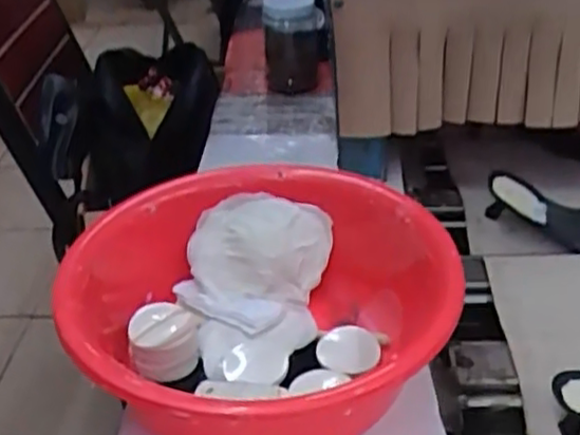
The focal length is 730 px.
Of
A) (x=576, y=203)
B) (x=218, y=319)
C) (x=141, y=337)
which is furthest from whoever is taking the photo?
(x=576, y=203)

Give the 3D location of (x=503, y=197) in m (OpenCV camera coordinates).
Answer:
(0.233, -0.021, 0.788)

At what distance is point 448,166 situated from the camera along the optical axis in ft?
3.140

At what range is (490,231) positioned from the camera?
0.820 metres

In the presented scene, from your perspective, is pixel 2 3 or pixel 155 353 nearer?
pixel 155 353

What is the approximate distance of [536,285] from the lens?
71.2cm

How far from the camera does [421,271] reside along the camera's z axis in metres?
0.581

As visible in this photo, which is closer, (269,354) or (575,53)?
(269,354)

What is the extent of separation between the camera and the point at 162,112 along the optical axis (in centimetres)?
119.6

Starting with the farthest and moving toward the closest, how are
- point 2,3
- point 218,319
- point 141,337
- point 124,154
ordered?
point 2,3
point 124,154
point 218,319
point 141,337

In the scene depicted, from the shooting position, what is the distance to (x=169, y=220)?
0.630 meters

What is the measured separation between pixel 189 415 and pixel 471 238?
0.498 m

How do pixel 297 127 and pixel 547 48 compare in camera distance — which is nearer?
pixel 547 48

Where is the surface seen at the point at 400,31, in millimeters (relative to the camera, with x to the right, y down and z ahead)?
(100, -169, 656)

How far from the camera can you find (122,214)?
0.601m

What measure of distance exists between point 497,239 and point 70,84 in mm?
784

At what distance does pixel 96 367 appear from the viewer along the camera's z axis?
0.444 m

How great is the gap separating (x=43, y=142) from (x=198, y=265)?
647mm

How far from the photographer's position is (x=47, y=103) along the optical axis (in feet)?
3.936

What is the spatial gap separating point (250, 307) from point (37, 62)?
0.897 m

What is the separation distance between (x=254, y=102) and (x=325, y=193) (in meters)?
0.423

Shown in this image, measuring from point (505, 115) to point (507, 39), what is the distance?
122mm

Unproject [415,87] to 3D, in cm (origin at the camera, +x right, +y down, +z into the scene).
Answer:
(14.3, -14.8, 82.4)
